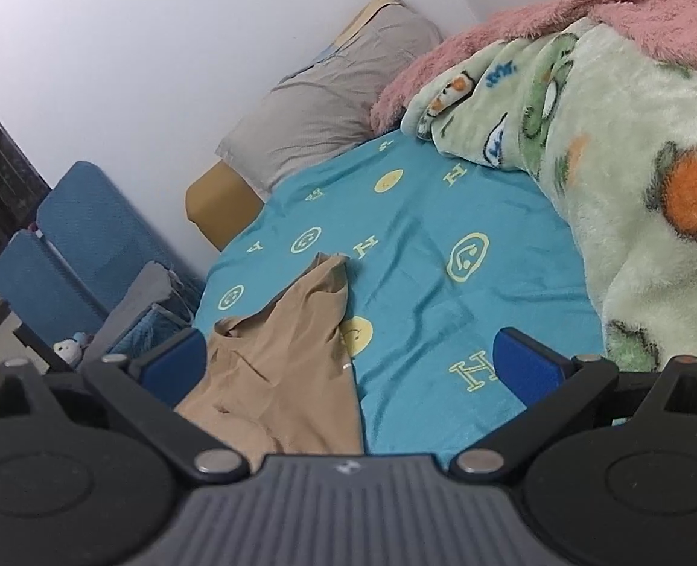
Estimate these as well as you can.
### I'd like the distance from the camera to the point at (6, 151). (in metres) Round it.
1.32 meters

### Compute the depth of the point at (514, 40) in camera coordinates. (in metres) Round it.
0.61 meters

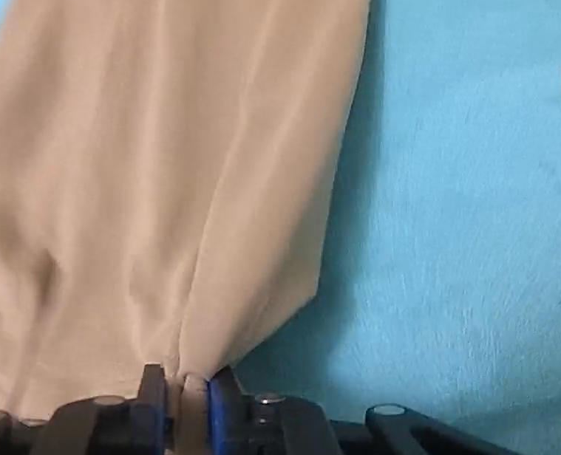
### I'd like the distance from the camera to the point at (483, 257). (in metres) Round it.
0.20 meters

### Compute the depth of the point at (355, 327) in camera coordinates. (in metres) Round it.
0.20 meters

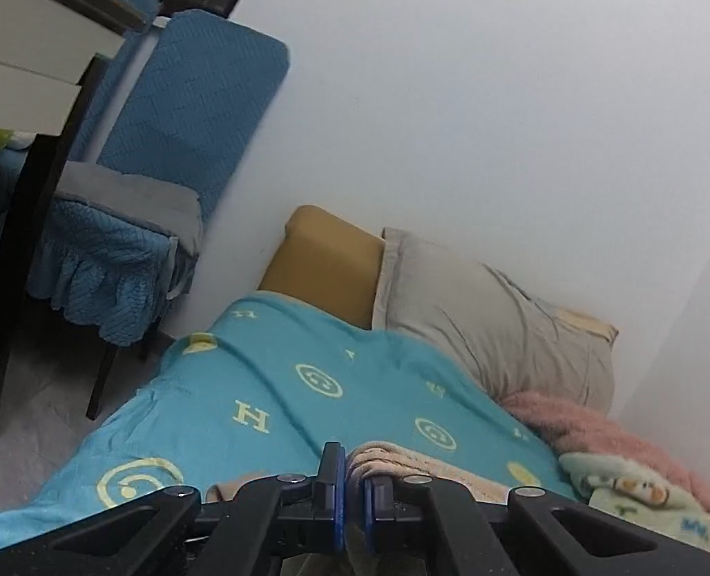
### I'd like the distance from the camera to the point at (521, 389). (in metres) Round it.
1.10 meters

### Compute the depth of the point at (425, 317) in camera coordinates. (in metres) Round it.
1.06 meters

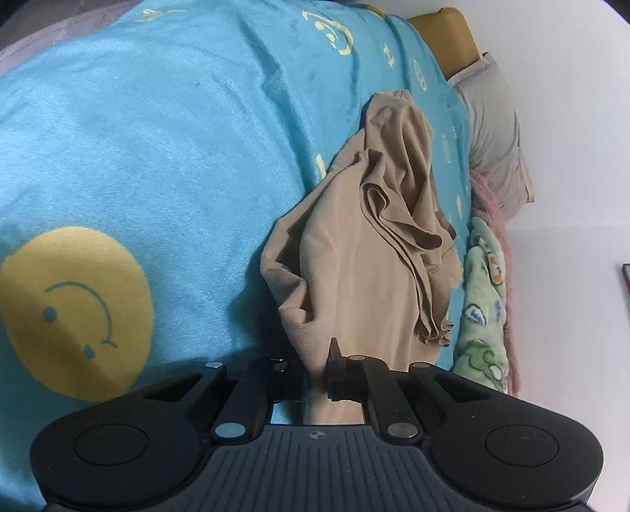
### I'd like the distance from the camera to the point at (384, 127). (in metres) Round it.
0.26 meters

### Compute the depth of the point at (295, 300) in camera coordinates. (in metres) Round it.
0.13 meters

